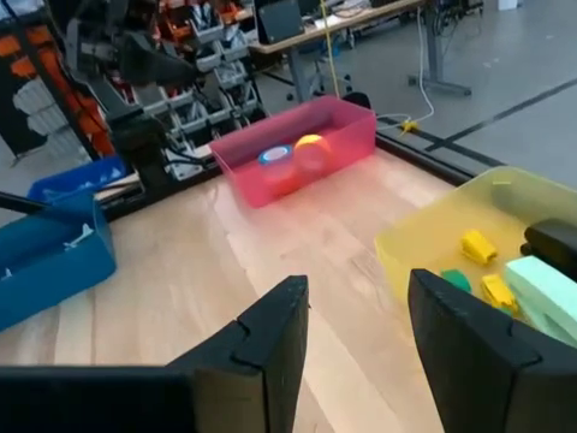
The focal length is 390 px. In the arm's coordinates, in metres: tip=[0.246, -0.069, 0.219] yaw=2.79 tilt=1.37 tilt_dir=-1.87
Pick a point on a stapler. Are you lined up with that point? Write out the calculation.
Stapler: at (565, 312)
Spot straight below the gripper: below the image
Error right in the image ≈ 0.132 m
Error up in the image ≈ 0.127 m
Image right, in the arm's axes = (cos(yaw), sin(yaw)) = (cos(2.79), sin(2.79)) = (-0.939, 0.344)
Image up, in the arm's axes = (-sin(yaw), cos(yaw)) = (-0.344, -0.939)
Move = error right × image right + error up × image up = 0.132 × (-0.939, 0.344) + 0.127 × (-0.344, -0.939) = (-0.168, -0.074) m
Target = tip + move = (0.246, -0.069) + (-0.168, -0.074) = (0.078, -0.143) m
Length of the move = √((-0.168)² + (-0.074)²) = 0.184 m
Lined up (within 0.02 m)? 0.184 ≥ 0.02, so no
